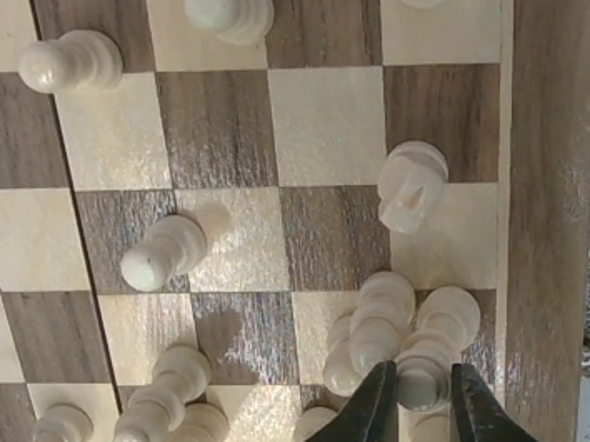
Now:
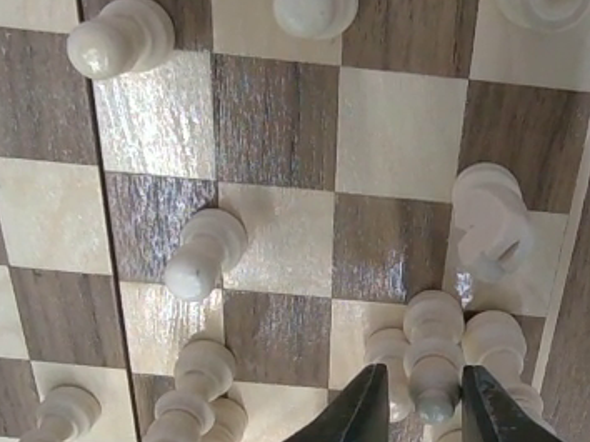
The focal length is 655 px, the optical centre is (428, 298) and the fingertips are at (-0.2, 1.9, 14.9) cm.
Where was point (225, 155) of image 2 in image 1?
[178, 164]
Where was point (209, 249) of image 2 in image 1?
[164, 246]
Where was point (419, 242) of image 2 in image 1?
[362, 226]
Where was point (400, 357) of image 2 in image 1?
[357, 339]
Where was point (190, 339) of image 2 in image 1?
[167, 346]
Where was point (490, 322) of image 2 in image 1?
[443, 298]
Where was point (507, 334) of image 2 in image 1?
[457, 306]
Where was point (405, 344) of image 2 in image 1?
[360, 327]
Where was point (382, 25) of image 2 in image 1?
[298, 28]
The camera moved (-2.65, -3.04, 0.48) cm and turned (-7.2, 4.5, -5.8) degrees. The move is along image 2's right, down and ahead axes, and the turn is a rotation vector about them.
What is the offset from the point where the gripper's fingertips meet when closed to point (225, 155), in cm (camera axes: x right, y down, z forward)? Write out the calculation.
Match in image 1: (178, 164)
Lens distortion: small
Corrected for the turn = (178, 164) rotated by (7.2, -4.5, 5.8) degrees = (127, 40)
Disparity in y = 40 - 155 = -115 px
Pixels from centre = 40 - 298 = -258 px
Depth = (focal length · move down - pixels from centre · move ahead) / disparity = (655 · (-3.04) - (-258) · 0.48) / (-115) = (-1991.2 - (-123.84)) / (-115) = -1867.36 / (-115) = 16.2 cm
Right of the camera = (x - centre x) · depth / focal length = (225 - 428) · 16.2 / 655 = -5.0 cm
Down from the camera = (y - centre y) · depth / focal length = (155 - 298) · 16.2 / 655 = -3.5 cm
From the fingertips = (right, down, depth) - fingertips = (-5.0, -3.5, 16.2) - (-0.2, 1.9, 14.9) = (-4.8, -5.4, 1.3) cm
Is that point where the fingertips would close? no
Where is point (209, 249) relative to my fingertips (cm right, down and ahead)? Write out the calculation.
Match in image 1: (164, 246)
Lens distortion: small
Corrected for the turn = (164, 246) rotated by (7.2, -4.5, 5.8) degrees = (107, 128)
Disparity in y = 128 - 249 = -121 px
Pixels from centre = 128 - 298 = -170 px
Depth = (focal length · move down - pixels from centre · move ahead) / disparity = (655 · (-3.04) - (-170) · 0.48) / (-121) = (-1991.2 - (-81.6)) / (-121) = -1909.6 / (-121) = 15.8 cm
Right of the camera = (x - centre x) · depth / focal length = (209 - 428) · 15.8 / 655 = -5.3 cm
Down from the camera = (y - centre y) · depth / focal length = (249 - 298) · 15.8 / 655 = -1.2 cm
From the fingertips = (right, down, depth) - fingertips = (-5.3, -1.2, 15.8) - (-0.2, 1.9, 14.9) = (-5.1, -3.1, 0.9) cm
Is that point where the fingertips would close? no
